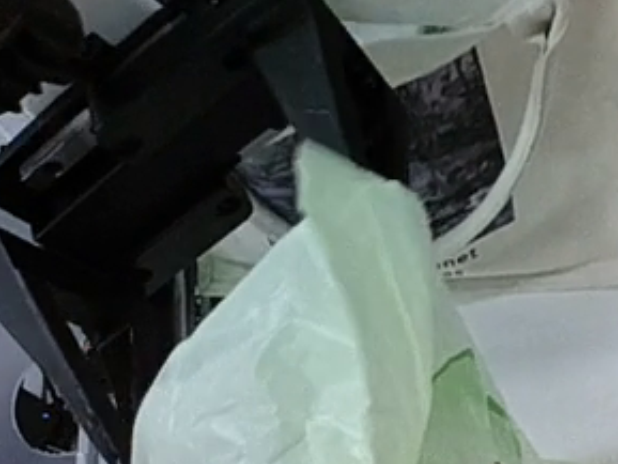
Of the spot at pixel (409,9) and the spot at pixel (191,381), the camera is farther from the spot at pixel (409,9).
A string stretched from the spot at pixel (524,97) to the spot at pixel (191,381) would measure 31.9cm.
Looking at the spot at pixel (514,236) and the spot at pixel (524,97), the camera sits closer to the spot at pixel (524,97).
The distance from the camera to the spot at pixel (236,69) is 20.0cm.
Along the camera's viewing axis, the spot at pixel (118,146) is 20.3cm out.
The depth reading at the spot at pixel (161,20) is 19.7cm.
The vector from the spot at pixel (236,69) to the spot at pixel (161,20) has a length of 2.5cm.
